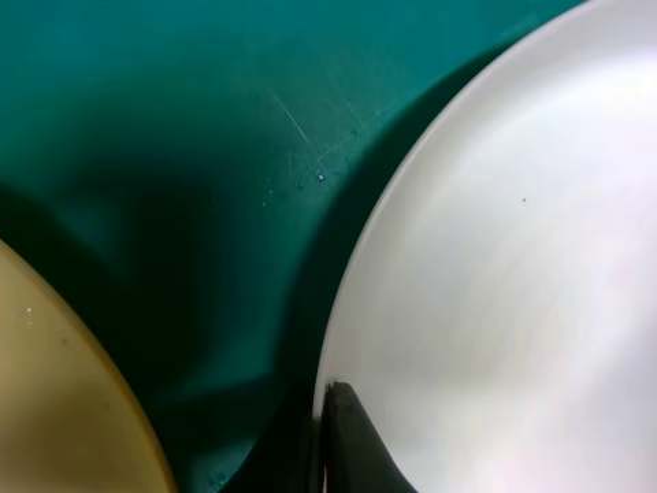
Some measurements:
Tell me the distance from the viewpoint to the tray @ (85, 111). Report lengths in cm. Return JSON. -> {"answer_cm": 9}
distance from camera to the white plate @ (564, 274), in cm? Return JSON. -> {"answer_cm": 11}
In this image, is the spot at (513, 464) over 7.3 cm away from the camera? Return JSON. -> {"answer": true}
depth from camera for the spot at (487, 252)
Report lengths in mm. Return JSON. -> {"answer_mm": 106}
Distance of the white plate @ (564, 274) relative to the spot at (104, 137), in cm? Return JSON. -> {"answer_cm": 11}
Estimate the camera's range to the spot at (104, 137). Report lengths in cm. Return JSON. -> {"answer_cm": 9}
